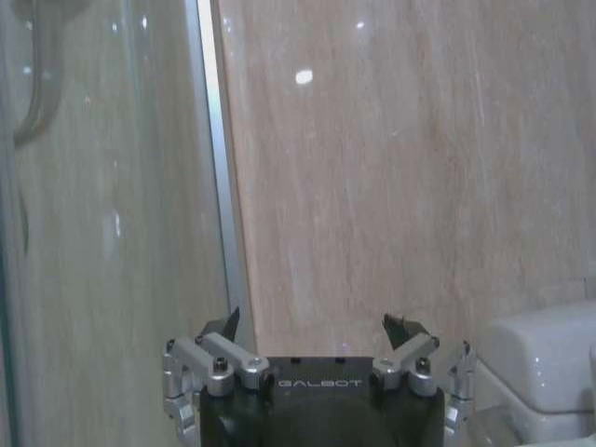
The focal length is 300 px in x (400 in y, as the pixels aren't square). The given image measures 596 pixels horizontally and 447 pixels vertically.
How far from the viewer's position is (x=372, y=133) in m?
0.54

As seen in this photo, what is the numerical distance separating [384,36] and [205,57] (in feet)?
1.07

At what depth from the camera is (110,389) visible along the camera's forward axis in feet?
1.80

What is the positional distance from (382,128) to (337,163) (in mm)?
93

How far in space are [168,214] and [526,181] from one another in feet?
2.09

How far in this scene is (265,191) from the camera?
0.56m

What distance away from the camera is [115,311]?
0.56 metres

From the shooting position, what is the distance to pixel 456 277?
515mm

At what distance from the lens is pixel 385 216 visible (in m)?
0.53

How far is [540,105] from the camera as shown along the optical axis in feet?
1.67

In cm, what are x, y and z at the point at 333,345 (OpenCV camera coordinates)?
(5.5, 15.3, 53.0)

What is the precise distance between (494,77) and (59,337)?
86.9 centimetres

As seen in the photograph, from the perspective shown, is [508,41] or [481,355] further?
[508,41]

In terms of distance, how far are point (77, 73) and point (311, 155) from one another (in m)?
0.46

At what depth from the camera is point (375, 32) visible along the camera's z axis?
548 millimetres

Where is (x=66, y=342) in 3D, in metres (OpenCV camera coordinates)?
(-0.443, 0.158, 0.552)

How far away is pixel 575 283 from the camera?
0.50 metres

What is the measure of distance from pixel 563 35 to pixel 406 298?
0.43 metres

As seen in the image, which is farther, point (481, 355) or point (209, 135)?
point (209, 135)

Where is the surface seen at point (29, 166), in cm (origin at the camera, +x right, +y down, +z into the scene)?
(-52.1, -9.1, 55.9)
